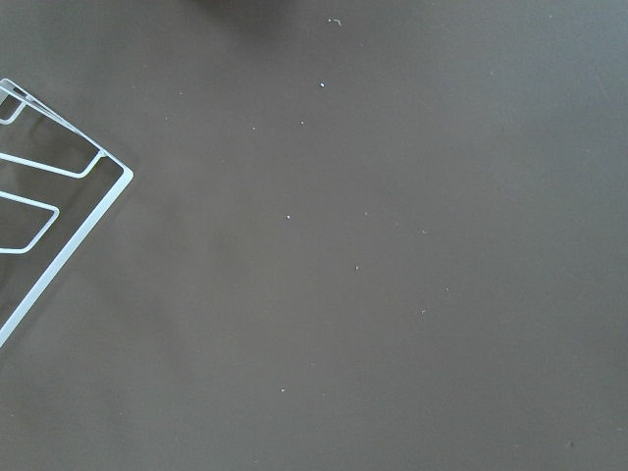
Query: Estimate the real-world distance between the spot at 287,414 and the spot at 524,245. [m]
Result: Roughly 0.219 metres
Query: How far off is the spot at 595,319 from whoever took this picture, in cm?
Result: Roughly 33.9 centimetres
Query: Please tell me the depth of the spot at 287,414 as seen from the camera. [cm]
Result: Roughly 34.0 centimetres
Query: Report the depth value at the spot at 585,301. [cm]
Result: Roughly 34.1 centimetres
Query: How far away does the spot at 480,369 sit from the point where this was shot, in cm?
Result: Roughly 33.9 centimetres
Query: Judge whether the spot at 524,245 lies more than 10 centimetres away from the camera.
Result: Yes
